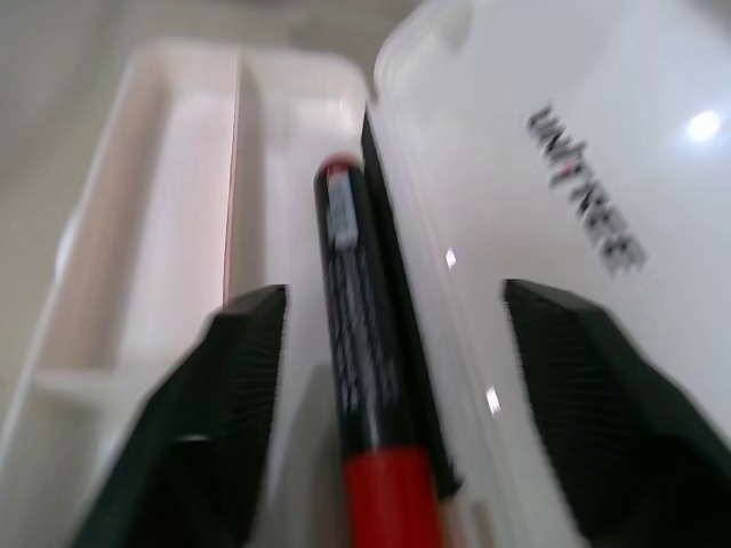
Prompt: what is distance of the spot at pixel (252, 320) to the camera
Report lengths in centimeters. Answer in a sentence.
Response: In this image, the depth of the spot at pixel (252, 320) is roughly 7.7 cm.

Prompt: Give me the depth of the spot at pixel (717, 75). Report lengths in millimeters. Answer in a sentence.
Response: The camera is separated from the spot at pixel (717, 75) by 107 mm.

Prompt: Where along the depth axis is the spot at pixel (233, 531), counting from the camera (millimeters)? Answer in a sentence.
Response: The spot at pixel (233, 531) appears at a camera distance of 68 mm.

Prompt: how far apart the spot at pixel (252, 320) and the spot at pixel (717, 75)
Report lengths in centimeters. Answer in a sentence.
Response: A string stretched from the spot at pixel (252, 320) to the spot at pixel (717, 75) would measure 12.2 cm.

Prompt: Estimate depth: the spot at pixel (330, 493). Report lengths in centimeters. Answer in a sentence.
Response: The distance from the camera to the spot at pixel (330, 493) is 10.7 cm.

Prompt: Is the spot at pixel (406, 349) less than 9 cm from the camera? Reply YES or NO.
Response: NO

